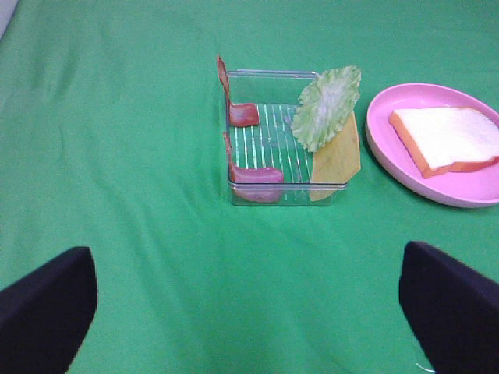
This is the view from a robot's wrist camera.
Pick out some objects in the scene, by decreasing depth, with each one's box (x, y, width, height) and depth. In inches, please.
- red toy food piece: [217, 55, 43, 72]; 20.7 in
- bread slice: [389, 107, 110, 71]; 19.7 in
- green lettuce leaf: [291, 66, 70, 86]; 19.1 in
- pink plate: [366, 83, 133, 125]; 19.1 in

